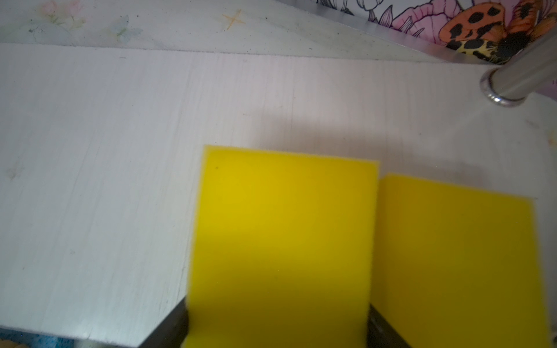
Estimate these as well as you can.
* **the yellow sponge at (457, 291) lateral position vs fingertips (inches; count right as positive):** 3.4
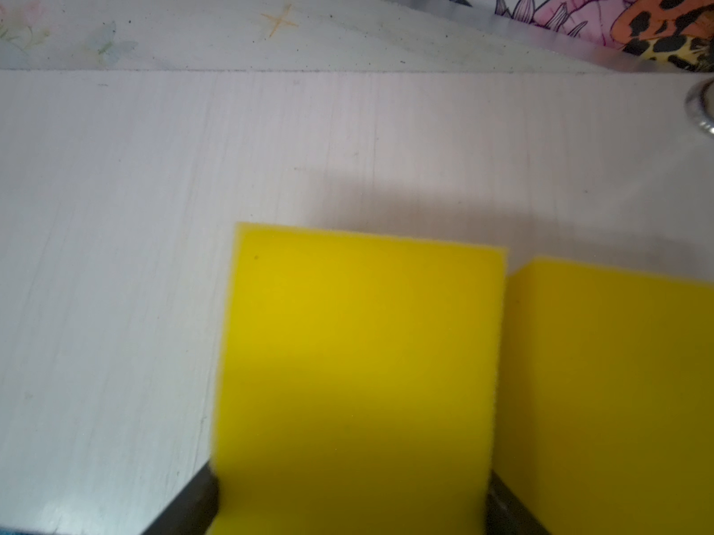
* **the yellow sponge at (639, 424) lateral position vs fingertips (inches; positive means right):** 3.3
